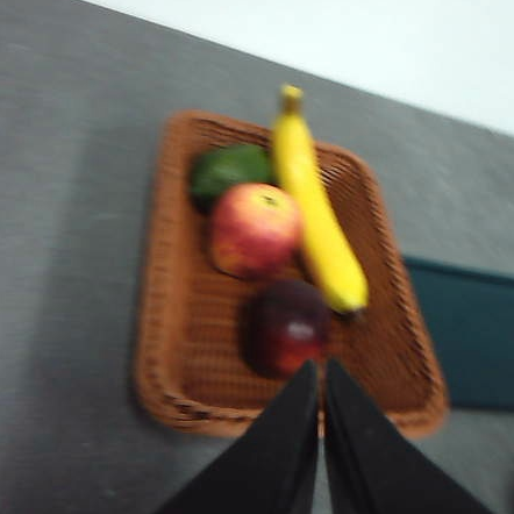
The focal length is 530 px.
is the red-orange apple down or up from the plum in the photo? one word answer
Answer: up
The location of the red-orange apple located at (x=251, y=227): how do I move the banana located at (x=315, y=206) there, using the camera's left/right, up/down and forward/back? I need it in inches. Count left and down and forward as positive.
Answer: (1.7, 0.8, -2.7)
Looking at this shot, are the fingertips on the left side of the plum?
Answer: no
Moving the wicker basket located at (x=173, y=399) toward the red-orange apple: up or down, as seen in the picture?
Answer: up
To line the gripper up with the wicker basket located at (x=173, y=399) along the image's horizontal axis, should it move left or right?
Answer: left
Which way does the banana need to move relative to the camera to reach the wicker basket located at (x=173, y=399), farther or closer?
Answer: closer
